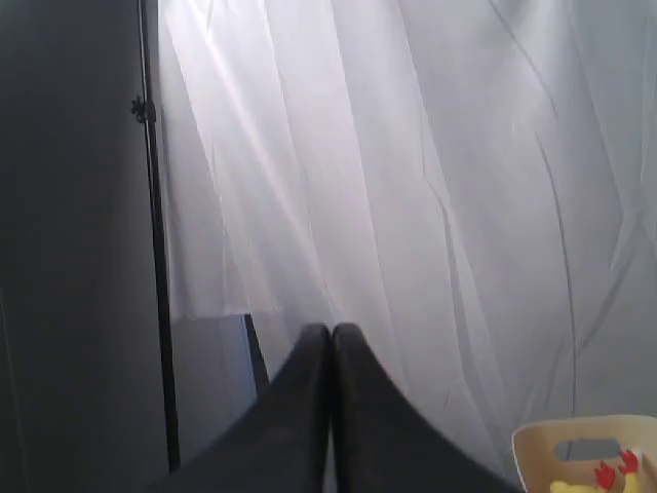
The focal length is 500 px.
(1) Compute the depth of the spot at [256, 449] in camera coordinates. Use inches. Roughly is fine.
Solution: 3 inches
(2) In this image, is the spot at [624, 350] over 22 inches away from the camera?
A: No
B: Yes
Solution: B
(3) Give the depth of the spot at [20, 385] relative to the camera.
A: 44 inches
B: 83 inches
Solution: A
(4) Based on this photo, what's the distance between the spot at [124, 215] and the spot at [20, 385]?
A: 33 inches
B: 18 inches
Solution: B
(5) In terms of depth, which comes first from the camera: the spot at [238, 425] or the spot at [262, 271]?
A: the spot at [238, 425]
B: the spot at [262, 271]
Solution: A
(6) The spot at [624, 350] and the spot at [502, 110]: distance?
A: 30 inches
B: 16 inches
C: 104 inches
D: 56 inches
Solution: B
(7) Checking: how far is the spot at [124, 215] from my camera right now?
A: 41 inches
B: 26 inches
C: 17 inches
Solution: A
